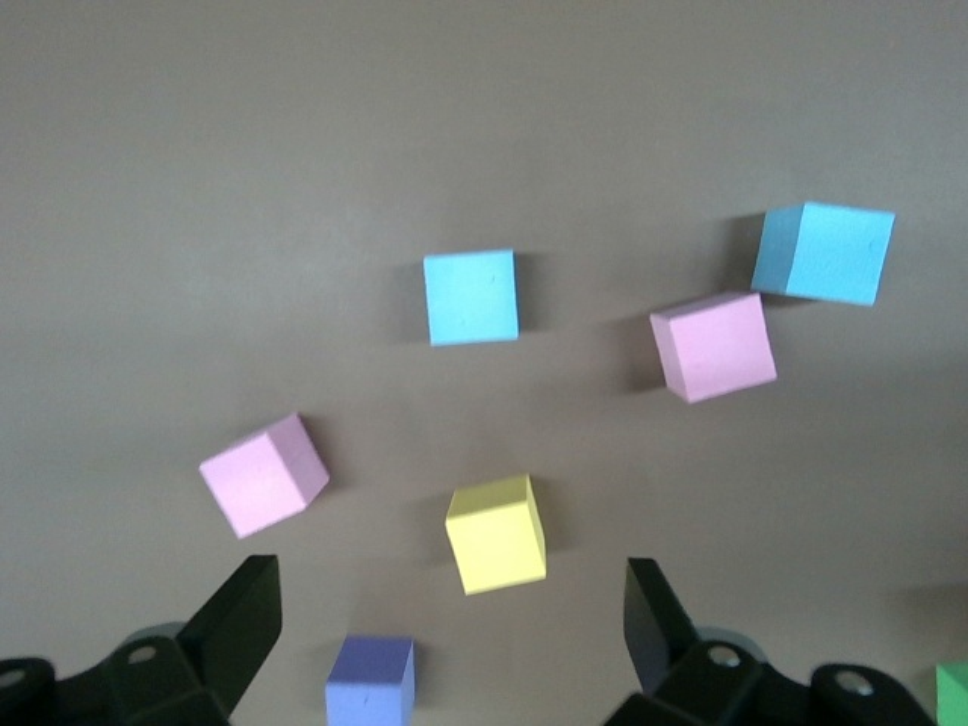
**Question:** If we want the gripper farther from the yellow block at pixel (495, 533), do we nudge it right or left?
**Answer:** left

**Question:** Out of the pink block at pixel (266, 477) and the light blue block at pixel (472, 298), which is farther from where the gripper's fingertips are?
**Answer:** the pink block

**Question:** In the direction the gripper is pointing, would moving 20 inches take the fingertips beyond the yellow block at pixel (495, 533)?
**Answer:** yes

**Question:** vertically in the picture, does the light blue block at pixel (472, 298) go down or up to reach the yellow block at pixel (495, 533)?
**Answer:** down

